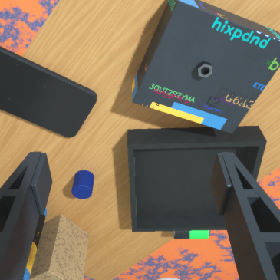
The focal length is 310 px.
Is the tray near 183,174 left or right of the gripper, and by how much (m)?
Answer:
0.070 m to the right
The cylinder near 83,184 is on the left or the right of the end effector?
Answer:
Left
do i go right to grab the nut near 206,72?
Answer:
Yes
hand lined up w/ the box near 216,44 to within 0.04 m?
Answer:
No
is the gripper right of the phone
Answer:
Yes
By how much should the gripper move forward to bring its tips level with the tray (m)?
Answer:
About 0.196 m
